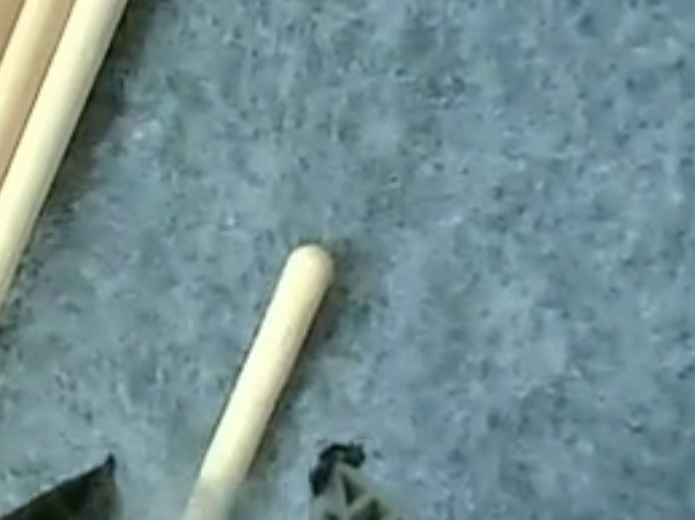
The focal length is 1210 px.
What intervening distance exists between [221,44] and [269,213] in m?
0.02

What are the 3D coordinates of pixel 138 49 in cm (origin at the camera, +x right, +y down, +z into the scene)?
(-2.5, -2.5, 14.3)

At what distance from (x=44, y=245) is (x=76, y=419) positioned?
0.02m

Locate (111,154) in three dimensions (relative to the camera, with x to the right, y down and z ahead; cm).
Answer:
(-2.9, -1.3, 14.6)

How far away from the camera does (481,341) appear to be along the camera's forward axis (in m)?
0.15

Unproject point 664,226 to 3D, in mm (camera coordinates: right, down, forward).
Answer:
(36, -4, 147)

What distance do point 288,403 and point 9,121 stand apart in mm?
49

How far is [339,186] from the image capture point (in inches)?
5.77

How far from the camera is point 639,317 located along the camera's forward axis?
0.15 meters

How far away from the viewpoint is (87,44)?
0.450 feet

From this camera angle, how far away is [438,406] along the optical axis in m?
0.15

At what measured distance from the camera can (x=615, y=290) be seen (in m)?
0.15

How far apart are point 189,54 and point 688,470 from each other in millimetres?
78

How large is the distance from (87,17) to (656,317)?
75mm

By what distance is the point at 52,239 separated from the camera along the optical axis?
149 millimetres

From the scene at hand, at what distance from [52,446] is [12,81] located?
0.160 ft

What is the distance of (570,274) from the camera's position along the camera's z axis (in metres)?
0.15

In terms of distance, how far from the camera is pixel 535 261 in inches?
5.84
